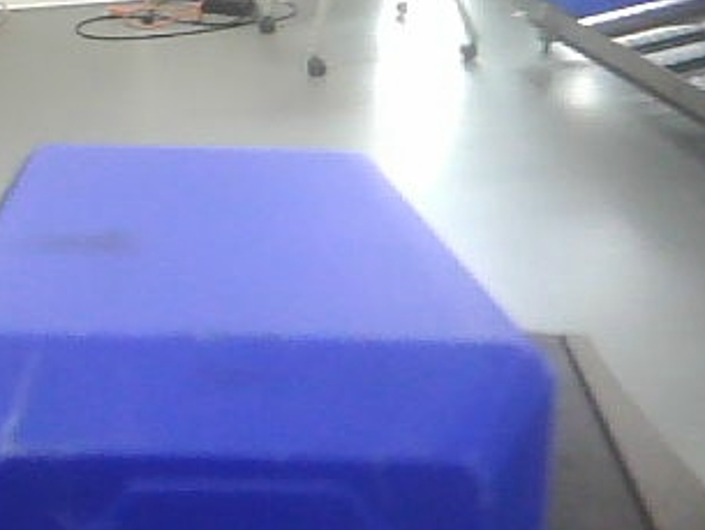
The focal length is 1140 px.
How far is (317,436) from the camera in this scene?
2.88 inches

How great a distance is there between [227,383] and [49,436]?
0.01 metres

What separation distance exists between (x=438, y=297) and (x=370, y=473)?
0.058ft

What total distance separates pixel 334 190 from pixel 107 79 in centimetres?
316.1

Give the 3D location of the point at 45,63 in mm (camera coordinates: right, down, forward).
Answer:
(-898, -587, 3255)

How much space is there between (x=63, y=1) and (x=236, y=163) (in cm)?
381.6

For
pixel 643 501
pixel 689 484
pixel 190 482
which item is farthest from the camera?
pixel 689 484

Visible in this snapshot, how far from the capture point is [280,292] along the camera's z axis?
0.276 ft

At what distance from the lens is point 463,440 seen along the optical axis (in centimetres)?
7.4

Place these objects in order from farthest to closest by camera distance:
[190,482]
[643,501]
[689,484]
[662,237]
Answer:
1. [662,237]
2. [689,484]
3. [643,501]
4. [190,482]

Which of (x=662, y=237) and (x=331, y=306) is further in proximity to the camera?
(x=662, y=237)

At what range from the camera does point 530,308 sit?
2.18m

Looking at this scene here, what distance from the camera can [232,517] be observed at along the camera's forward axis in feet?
0.23

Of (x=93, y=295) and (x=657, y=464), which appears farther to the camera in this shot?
(x=657, y=464)

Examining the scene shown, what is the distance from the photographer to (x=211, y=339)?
78 mm

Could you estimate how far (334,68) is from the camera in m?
3.28

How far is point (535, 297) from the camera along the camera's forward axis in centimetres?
222.1

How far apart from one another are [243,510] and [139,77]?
320.3cm

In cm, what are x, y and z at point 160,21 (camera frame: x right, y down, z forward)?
(-60.9, -77.7, 358.9)

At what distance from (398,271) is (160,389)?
2.4 cm

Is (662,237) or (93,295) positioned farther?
(662,237)

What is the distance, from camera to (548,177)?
8.799ft

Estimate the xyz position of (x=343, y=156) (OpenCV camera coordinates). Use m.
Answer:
(-0.001, -0.011, 0.118)
